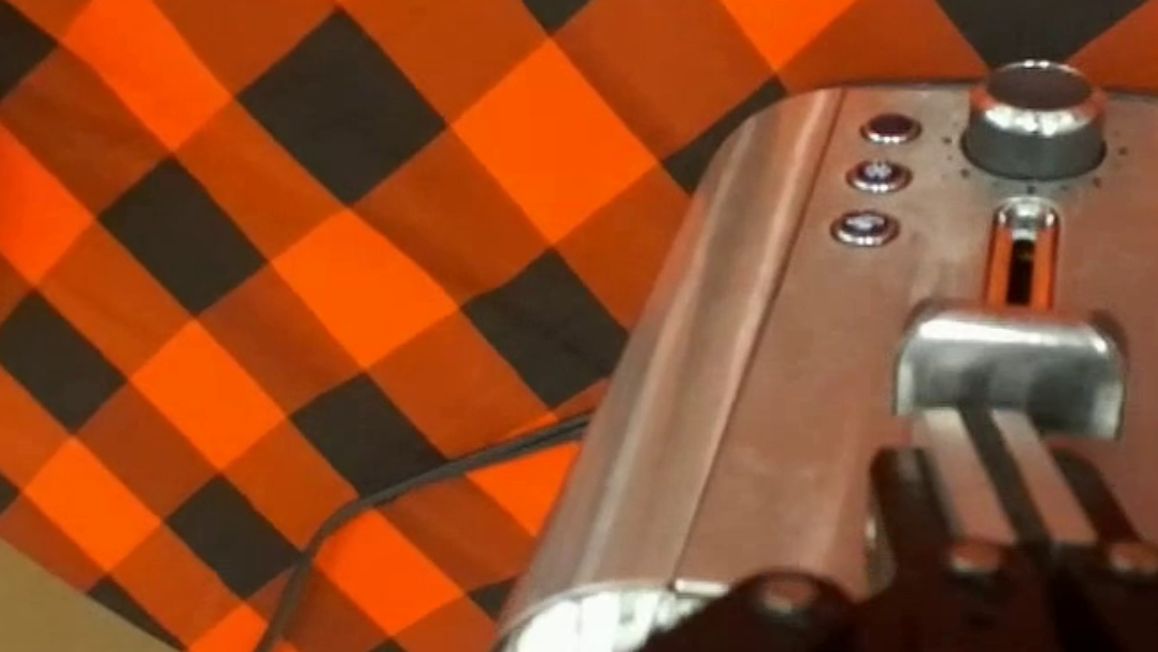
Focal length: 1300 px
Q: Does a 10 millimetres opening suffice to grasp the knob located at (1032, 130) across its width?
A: no
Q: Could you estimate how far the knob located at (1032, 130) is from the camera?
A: I'd estimate 24.1 centimetres.
